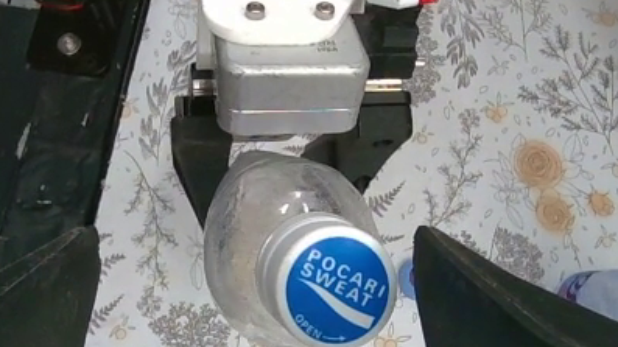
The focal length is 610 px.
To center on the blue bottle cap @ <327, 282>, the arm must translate right.
